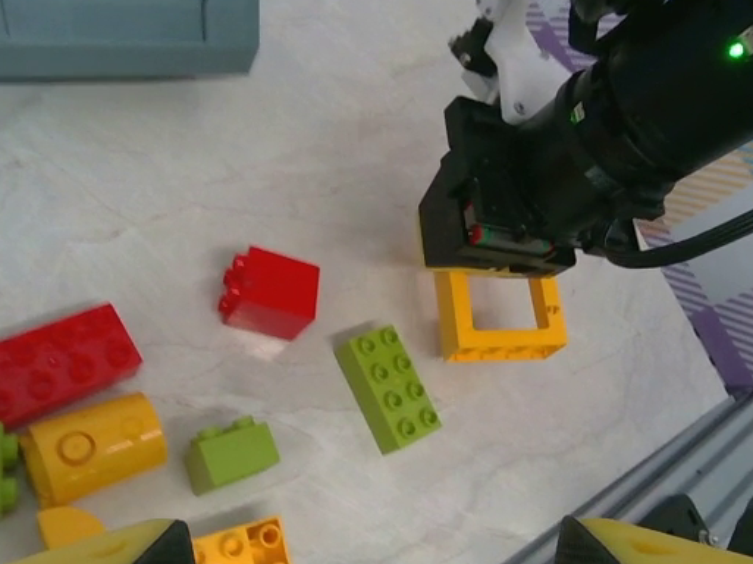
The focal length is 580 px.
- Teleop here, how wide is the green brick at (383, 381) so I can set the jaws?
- Looks like 3.4 centimeters.
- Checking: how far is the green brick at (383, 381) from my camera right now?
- Somewhere near 30.4 centimeters.
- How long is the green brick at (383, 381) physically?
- Looks like 6.1 centimeters.
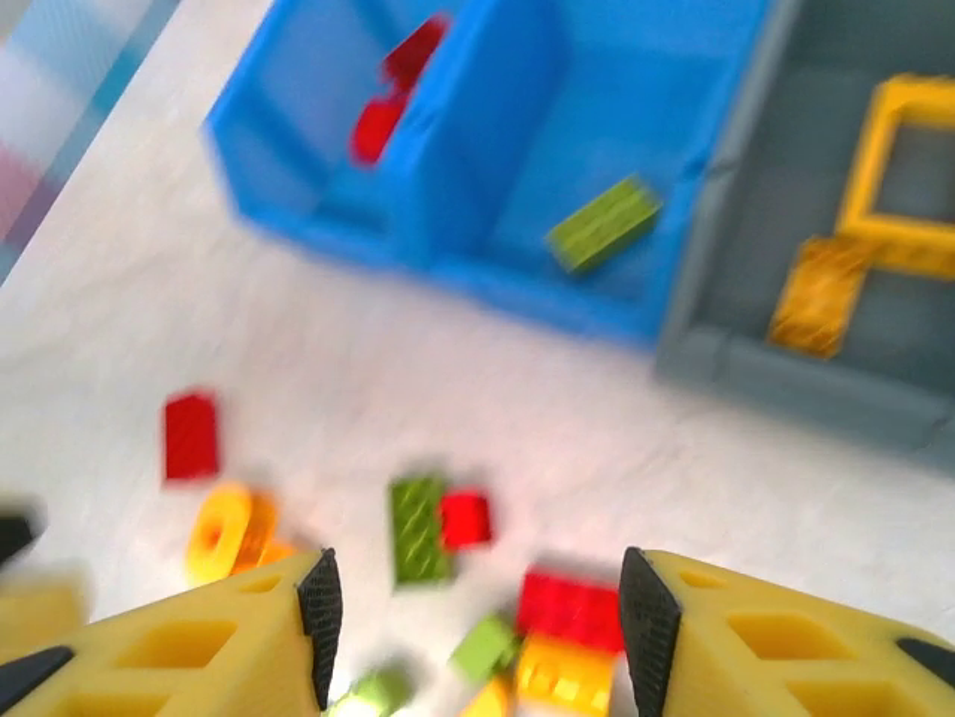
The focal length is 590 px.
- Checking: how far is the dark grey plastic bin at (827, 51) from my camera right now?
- Somewhere near 35.1 centimeters.
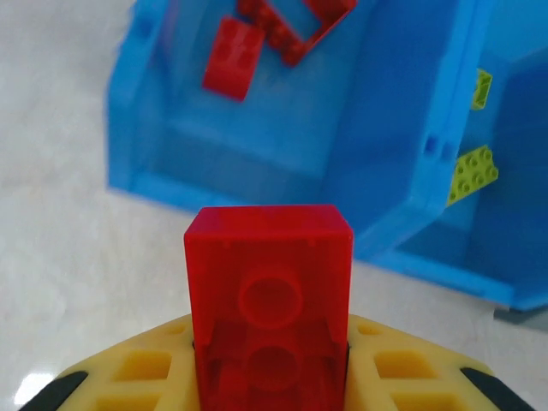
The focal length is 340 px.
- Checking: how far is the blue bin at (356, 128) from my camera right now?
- Somewhere near 23.9 centimeters.
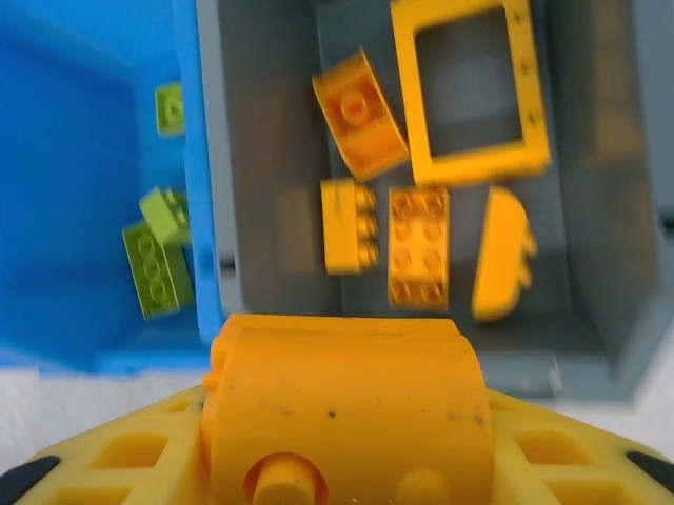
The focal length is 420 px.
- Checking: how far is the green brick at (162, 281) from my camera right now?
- Somewhere near 28.2 centimeters.
